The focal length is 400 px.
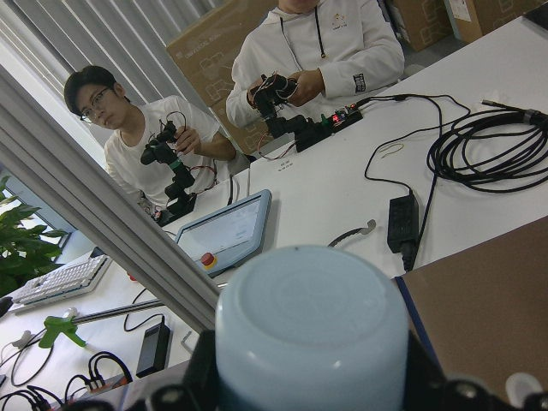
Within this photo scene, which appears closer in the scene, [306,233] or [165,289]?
[165,289]

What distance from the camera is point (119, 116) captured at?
4.620 ft

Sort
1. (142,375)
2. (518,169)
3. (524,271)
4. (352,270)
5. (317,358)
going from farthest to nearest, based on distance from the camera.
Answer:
(142,375) > (518,169) > (524,271) > (352,270) > (317,358)

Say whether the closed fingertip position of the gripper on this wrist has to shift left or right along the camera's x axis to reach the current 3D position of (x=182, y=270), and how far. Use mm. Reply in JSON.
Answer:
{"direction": "left", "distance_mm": 125}

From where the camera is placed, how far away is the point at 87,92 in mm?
1339

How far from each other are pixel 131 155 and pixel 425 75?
106.5cm

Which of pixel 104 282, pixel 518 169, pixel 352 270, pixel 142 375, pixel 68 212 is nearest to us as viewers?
pixel 352 270

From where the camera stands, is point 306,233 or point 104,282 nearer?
point 306,233

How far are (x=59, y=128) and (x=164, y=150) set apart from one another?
78.5cm

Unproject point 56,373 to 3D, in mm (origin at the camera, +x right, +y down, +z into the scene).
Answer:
(-517, 396, 933)

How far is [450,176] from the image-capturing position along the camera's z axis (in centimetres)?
72.0

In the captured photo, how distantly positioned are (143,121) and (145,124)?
1.5 cm

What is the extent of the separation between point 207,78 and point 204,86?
6.1 centimetres

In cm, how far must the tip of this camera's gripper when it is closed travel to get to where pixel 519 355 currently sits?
34.5

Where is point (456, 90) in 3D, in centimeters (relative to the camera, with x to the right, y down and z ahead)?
(41.6, -26.5, 91.5)

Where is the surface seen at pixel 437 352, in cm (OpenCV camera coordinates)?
(18.0, 16.3, 44.3)

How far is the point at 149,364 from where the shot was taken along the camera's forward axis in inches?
29.69

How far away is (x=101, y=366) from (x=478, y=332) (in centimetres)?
72.3

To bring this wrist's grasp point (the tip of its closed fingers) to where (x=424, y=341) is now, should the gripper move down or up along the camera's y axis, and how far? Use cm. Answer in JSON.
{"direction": "down", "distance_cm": 9.9}

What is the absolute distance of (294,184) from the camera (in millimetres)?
999

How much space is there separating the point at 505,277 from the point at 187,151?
3.506 feet

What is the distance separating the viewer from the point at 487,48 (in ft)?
3.183

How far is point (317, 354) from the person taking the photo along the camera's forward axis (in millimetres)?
99

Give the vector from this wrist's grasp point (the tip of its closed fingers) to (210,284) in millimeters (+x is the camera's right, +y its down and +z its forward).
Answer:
(-97, 45, 358)

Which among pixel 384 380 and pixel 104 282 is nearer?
pixel 384 380

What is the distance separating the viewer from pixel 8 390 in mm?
992

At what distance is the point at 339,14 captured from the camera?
1.300m
